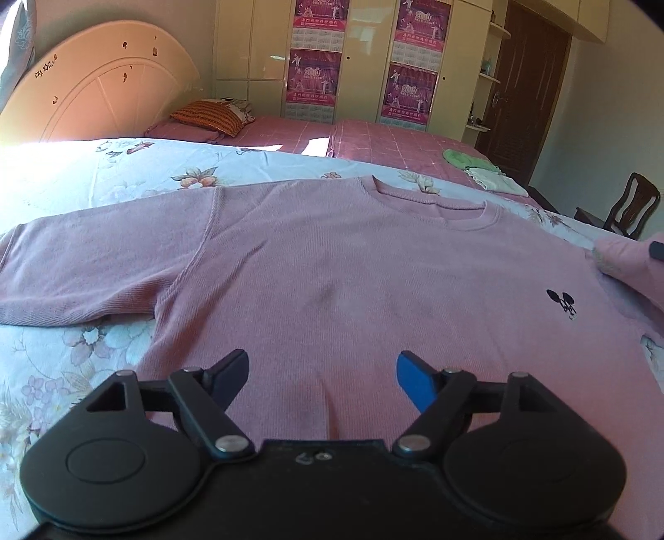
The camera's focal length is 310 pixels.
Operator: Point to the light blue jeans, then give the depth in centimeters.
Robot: No light blue jeans in view, so I can't say.
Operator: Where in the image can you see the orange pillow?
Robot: (208, 116)
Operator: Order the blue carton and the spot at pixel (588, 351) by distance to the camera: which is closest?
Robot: There isn't a blue carton in this view.
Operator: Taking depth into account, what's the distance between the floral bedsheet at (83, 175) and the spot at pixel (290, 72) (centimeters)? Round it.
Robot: 214cm.
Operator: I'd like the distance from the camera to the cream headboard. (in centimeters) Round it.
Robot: 83cm.
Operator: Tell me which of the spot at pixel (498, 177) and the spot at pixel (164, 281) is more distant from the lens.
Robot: The spot at pixel (498, 177).
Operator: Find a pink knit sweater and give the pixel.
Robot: (353, 266)
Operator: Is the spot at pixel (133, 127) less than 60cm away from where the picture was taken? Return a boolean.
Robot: False
